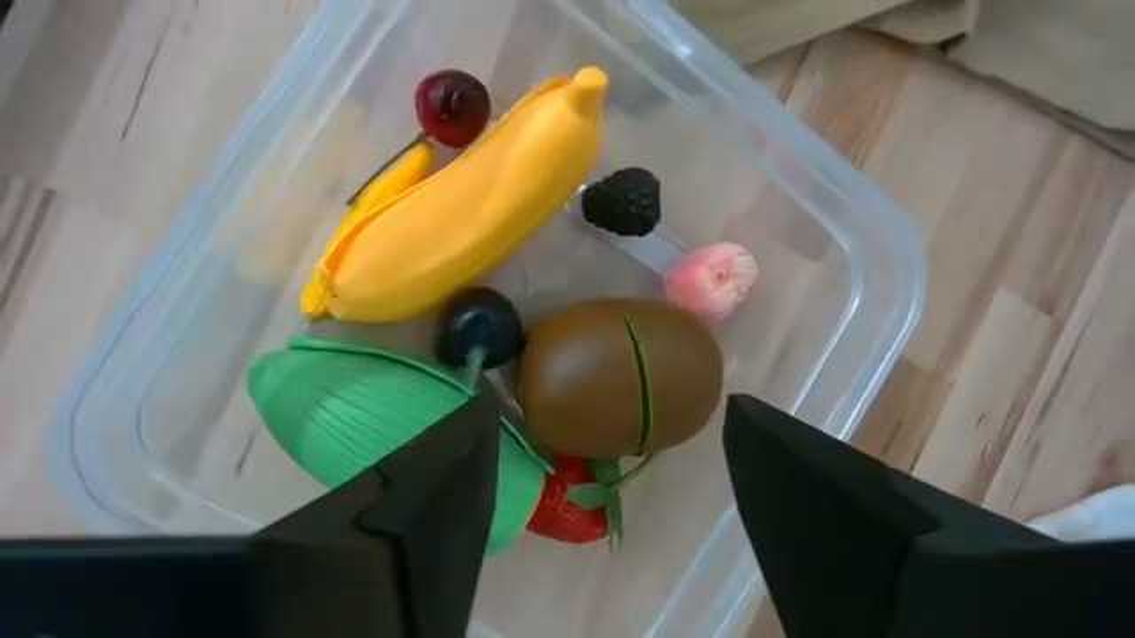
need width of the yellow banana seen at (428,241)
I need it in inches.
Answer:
1.2 in.
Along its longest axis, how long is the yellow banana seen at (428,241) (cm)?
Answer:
9.8 cm.
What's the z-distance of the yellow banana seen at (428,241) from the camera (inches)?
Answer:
6.4 in.
